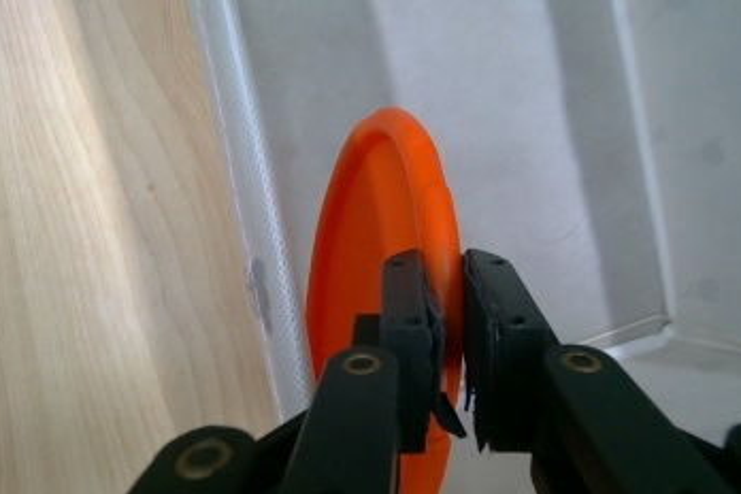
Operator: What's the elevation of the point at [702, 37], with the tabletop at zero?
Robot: 0.058 meters.
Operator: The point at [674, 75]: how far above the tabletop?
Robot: 0.035 meters.
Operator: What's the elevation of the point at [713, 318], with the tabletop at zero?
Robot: 0.039 meters.
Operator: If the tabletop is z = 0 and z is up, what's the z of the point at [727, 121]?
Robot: 0.065 meters.
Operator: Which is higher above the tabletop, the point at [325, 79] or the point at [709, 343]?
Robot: The point at [709, 343].
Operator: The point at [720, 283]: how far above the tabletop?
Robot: 0.046 meters.
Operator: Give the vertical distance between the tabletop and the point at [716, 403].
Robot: 0.084 meters.
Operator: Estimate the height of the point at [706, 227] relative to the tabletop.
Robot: 0.040 meters.
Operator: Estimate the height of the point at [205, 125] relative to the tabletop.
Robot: 0.000 meters.
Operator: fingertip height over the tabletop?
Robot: 0.188 meters.
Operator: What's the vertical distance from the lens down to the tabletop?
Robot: 0.295 meters.
